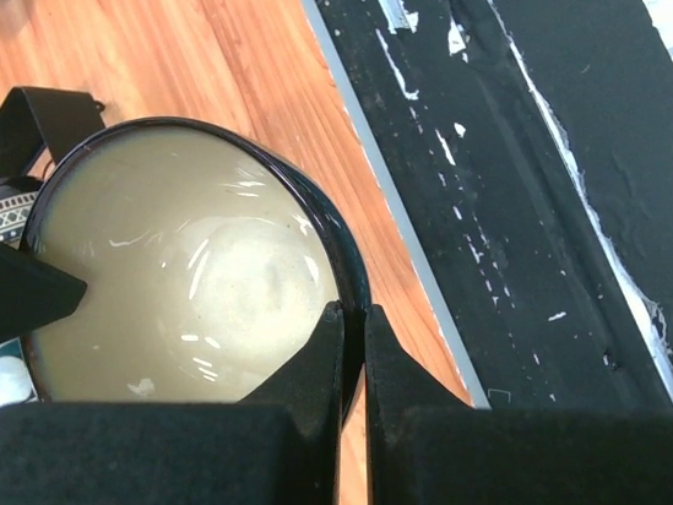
The distance between the lens and the spot at [631, 251] is 22.9 cm.
Measured from the camera, the spot at [341, 315] is 13.0 cm away.
From the spot at [515, 319] to the spot at [341, 315] it is 16.6 cm.
The range from the camera to the spot at [26, 91] is 36.6 cm.
The distance from the spot at [631, 251] to the spot at [238, 45] is 26.3 cm.
The distance from the camera to the spot at [238, 45] minus the distance to the spot at [44, 349] comes out to 15.8 cm.
The distance from the camera to the spot at [430, 15] is 26.7 cm.
Taking depth into account, the spot at [430, 15] and the spot at [26, 91] are 27.9 cm apart.
